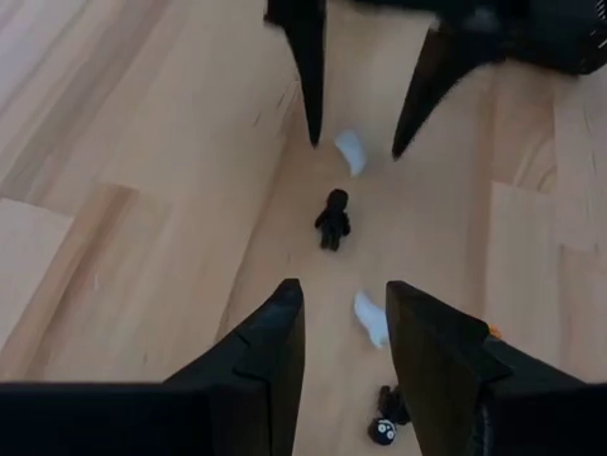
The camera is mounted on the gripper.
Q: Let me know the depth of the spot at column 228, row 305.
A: About 21.5 cm from the camera.
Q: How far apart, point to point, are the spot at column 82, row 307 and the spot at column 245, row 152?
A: About 12.4 cm.
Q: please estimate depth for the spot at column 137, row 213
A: Estimated at 23.1 cm.
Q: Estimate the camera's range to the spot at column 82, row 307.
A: 20.7 cm, roughly.
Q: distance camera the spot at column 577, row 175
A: Depth: 27.8 cm.
